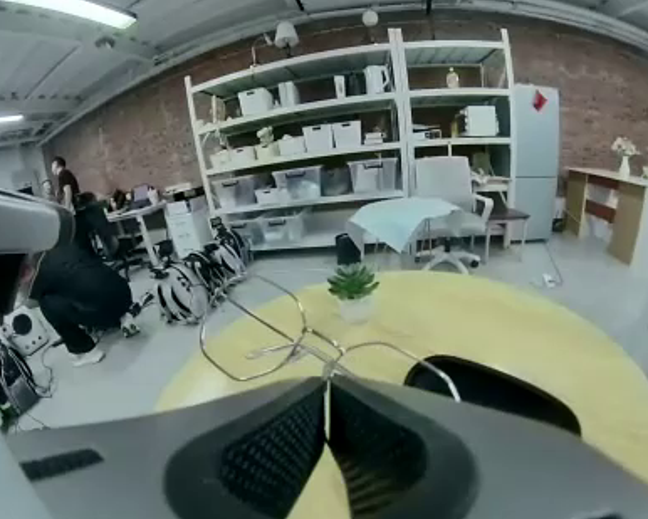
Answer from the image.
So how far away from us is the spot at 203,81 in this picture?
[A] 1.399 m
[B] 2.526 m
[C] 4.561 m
[B] 2.526 m
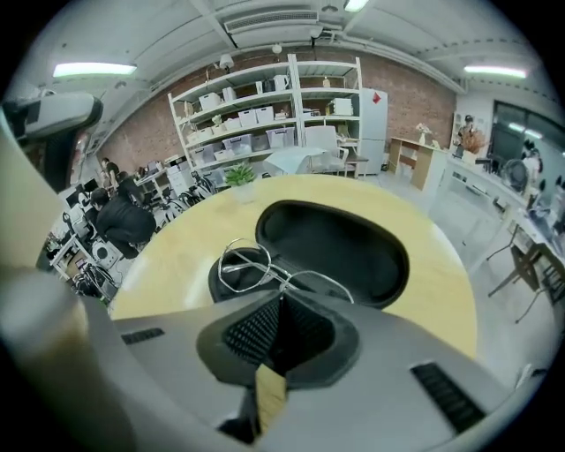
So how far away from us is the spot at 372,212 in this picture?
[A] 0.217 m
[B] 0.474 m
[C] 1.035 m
[A] 0.217 m
